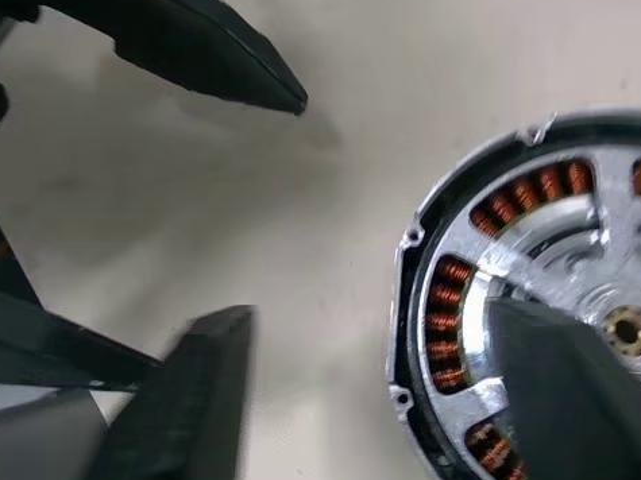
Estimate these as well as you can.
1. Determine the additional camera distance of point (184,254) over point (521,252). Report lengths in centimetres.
Close to 5.5 centimetres.
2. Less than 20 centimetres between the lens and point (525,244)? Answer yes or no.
yes
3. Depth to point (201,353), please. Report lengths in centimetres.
I'd estimate 7.6 centimetres.
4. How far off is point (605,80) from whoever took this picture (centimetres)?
Somewhere near 14.8 centimetres.
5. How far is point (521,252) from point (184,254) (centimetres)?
approx 9.9 centimetres
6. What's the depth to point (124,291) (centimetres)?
16.0 centimetres from the camera.
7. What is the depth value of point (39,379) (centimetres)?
It's 9.1 centimetres away.
